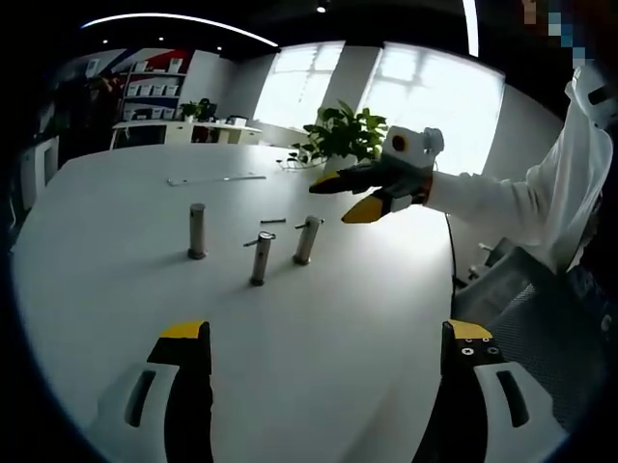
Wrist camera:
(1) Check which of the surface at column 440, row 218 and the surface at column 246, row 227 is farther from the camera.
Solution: The surface at column 440, row 218.
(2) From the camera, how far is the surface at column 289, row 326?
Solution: 18.5 centimetres.
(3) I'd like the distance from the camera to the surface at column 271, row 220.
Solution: 36.2 centimetres.
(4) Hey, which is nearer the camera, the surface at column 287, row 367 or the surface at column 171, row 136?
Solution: The surface at column 287, row 367.
